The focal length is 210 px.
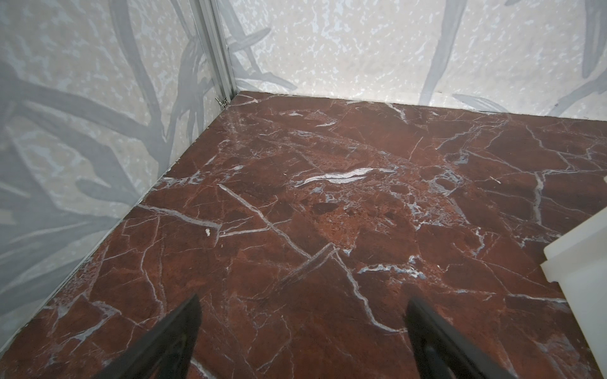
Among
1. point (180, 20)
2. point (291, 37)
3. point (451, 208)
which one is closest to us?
point (451, 208)

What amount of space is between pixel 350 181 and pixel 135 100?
29.1 centimetres

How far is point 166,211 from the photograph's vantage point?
9.47 inches

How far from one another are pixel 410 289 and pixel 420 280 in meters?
0.013

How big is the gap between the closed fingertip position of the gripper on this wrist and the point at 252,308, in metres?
0.093

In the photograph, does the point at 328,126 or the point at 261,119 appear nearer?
the point at 328,126

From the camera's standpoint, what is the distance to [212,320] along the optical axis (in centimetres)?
16.5

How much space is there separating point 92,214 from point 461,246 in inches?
14.78

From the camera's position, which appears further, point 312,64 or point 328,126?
point 312,64

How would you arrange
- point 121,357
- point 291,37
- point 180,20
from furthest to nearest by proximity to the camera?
point 291,37, point 180,20, point 121,357

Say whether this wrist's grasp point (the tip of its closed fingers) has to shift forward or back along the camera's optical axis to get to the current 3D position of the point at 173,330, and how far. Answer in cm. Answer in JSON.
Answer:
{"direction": "back", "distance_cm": 1.7}

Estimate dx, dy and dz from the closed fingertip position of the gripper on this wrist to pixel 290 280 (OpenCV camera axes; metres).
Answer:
(-0.010, 0.023, 0.088)

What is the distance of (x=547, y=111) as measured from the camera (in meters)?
0.359

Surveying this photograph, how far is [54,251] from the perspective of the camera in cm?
19.8

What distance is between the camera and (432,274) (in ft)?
0.597

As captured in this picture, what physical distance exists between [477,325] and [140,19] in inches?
18.29

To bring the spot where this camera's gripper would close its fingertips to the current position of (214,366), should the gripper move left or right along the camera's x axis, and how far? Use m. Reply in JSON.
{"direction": "left", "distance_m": 0.060}

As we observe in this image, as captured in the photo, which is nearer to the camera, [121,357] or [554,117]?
[121,357]

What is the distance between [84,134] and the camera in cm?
23.1

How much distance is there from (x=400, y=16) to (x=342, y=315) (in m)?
0.388

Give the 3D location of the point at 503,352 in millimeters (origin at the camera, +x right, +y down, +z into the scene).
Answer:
(138, 105, 146)

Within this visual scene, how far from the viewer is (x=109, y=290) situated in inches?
7.22

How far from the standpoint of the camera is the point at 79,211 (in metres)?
0.221

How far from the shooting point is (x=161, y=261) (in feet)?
0.654

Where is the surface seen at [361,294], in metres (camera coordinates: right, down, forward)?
(0.048, 0.081, 0.173)

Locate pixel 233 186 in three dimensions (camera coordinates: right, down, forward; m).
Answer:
(-0.084, -0.002, 0.258)

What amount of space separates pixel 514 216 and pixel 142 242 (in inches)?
14.83
